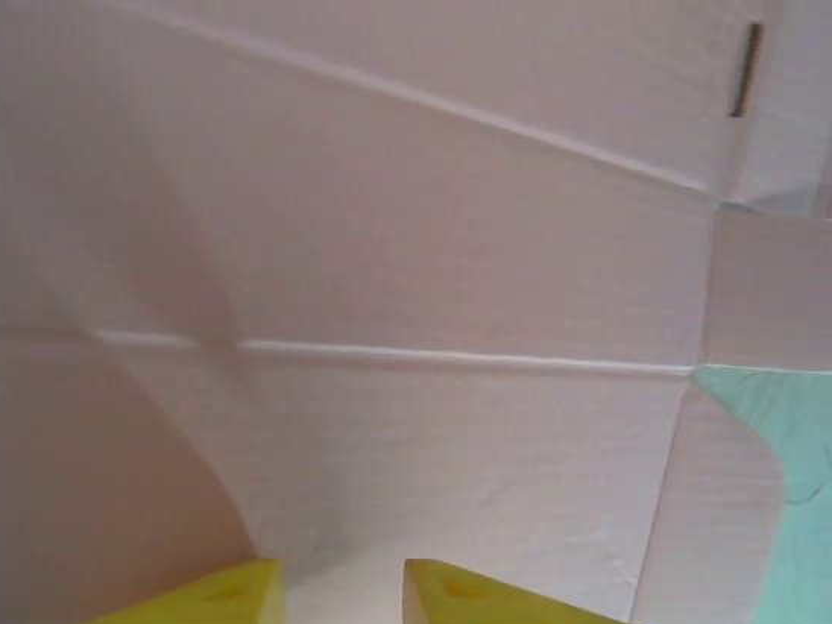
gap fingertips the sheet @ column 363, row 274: 0.05 meters.
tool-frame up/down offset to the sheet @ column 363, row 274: 0.04 meters up.
